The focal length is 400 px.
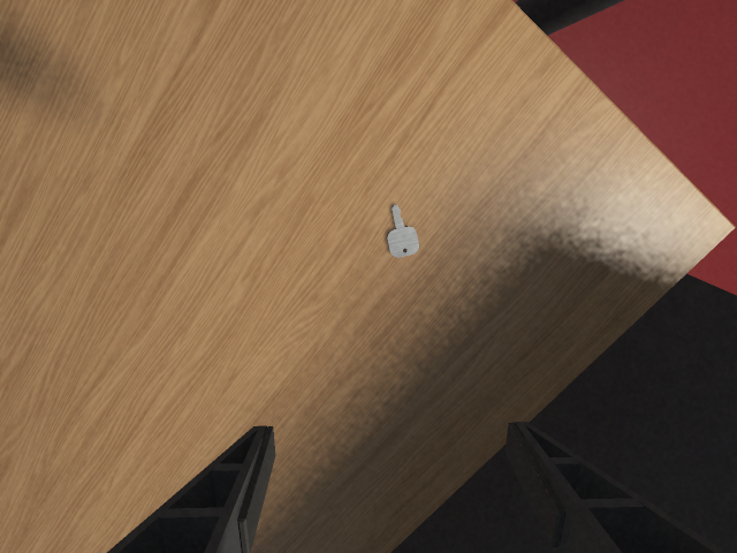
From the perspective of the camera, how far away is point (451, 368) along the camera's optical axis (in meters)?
0.41

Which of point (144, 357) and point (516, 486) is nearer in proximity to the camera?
point (144, 357)

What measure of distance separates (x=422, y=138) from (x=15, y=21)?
0.31 meters

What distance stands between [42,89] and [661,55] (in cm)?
149.8

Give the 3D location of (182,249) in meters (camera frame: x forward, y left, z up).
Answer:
(0.349, 0.164, 0.024)

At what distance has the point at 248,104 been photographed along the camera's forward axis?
310mm

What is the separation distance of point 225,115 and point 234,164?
3.7 centimetres

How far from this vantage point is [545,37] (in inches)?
11.95

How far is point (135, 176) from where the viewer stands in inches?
12.82

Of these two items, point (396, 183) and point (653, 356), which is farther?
point (653, 356)

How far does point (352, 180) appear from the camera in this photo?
33.5cm

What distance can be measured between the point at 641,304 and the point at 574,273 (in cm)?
8.2

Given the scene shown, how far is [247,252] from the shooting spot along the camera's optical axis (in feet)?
1.16

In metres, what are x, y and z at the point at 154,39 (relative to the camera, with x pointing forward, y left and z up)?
(0.292, 0.158, 0.175)

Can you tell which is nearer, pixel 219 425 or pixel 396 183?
pixel 396 183

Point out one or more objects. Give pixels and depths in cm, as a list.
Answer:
- key (402, 236): 35.1 cm

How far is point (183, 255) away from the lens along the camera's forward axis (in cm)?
35.1

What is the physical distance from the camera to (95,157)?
0.32 m
